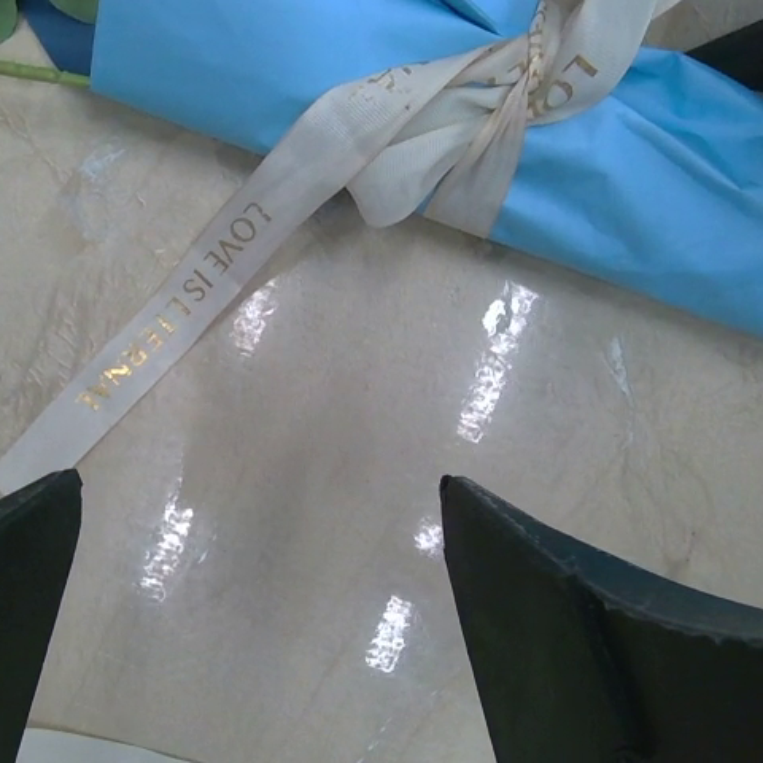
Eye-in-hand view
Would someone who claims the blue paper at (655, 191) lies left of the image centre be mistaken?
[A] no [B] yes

B

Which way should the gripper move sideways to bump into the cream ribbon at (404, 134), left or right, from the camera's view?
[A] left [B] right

B

